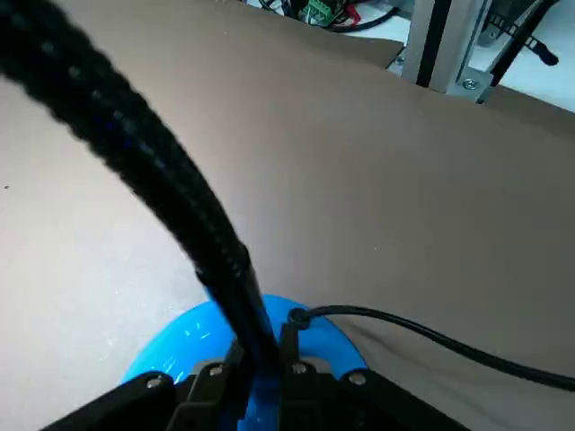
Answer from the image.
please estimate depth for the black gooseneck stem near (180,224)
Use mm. Around 61 mm.
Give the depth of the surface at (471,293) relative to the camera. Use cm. Somewhere near 19.2 cm.
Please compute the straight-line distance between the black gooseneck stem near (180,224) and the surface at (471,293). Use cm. My estimate is 18.3 cm.
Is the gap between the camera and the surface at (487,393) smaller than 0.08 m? no
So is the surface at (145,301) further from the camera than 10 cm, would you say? yes
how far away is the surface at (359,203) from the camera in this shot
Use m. That's 0.230 m.
